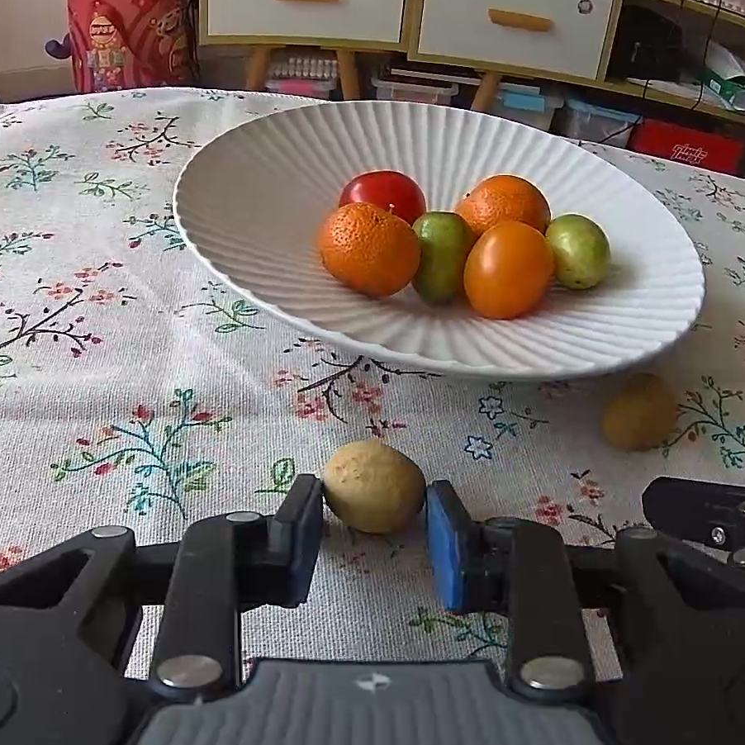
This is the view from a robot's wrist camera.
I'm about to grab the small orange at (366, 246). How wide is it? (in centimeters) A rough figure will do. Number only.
4
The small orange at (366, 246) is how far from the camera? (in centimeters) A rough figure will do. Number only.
21
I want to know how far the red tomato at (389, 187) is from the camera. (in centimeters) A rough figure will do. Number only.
25
